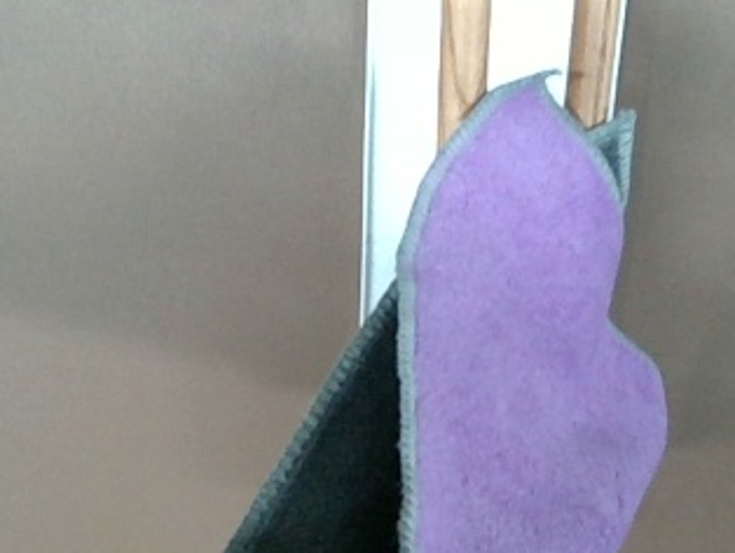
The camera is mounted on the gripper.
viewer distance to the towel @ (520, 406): 21.3 cm
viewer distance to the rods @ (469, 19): 26.4 cm
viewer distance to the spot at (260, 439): 45.2 cm
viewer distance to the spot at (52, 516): 47.3 cm
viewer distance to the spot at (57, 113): 41.1 cm
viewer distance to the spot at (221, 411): 44.9 cm
